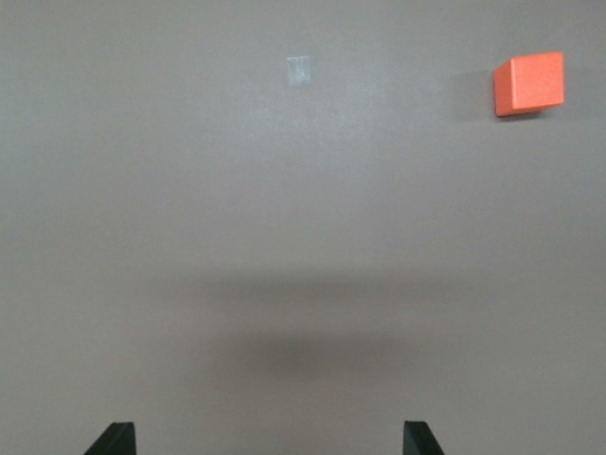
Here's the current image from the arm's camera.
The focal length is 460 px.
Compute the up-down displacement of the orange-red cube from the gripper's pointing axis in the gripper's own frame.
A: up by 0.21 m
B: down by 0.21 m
A
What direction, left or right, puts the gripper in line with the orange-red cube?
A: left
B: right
B
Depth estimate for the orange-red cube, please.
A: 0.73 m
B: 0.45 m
B
